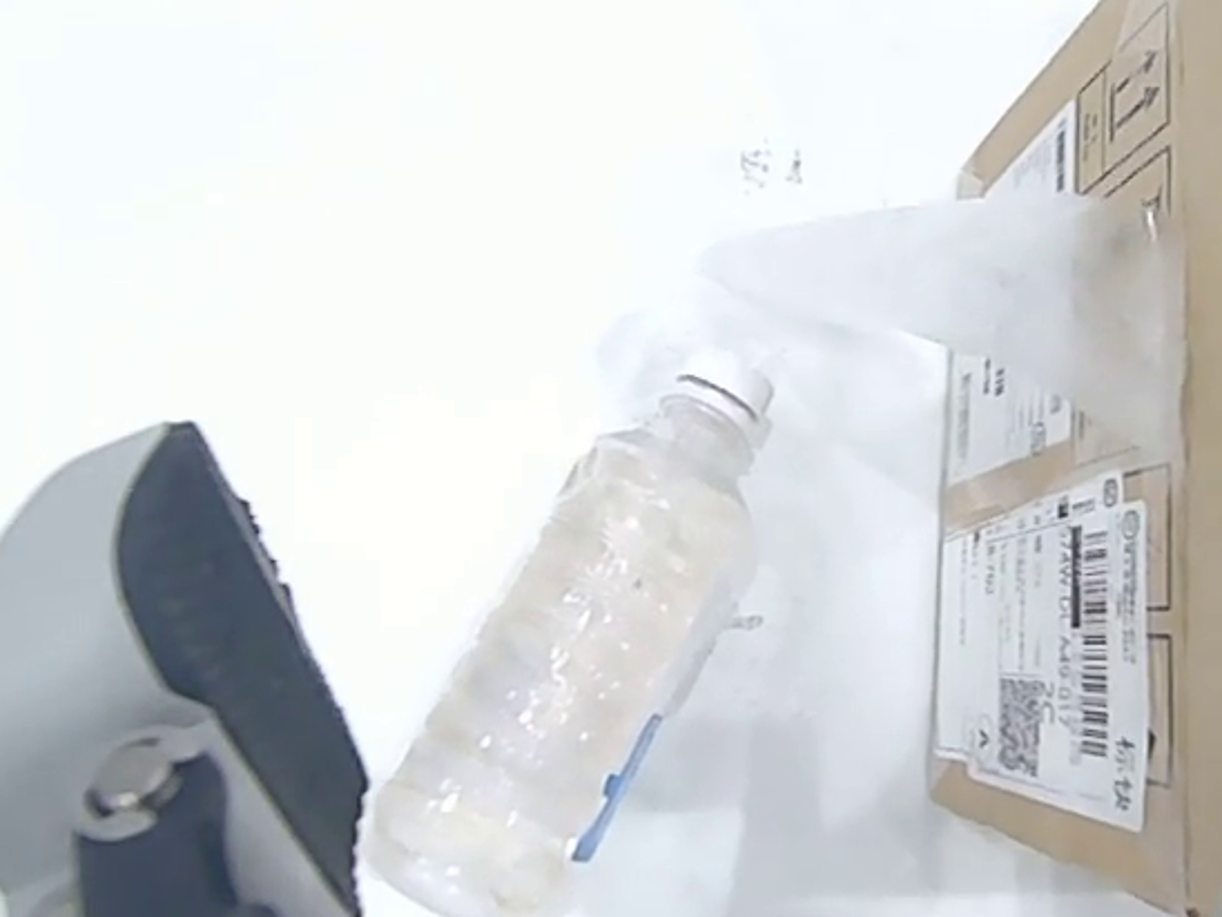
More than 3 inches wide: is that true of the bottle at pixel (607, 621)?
no
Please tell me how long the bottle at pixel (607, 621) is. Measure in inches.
7
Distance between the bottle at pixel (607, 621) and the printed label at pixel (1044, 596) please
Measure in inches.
5
